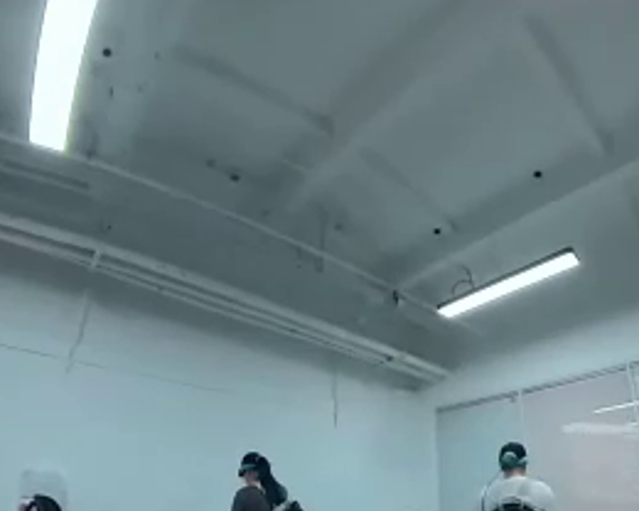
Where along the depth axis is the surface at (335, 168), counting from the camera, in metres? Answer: Roughly 2.918 metres from the viewpoint.
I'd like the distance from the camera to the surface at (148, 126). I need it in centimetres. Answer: About 277.6 centimetres.
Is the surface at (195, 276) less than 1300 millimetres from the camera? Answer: No.
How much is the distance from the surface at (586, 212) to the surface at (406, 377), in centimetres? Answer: I get 275.5 centimetres.
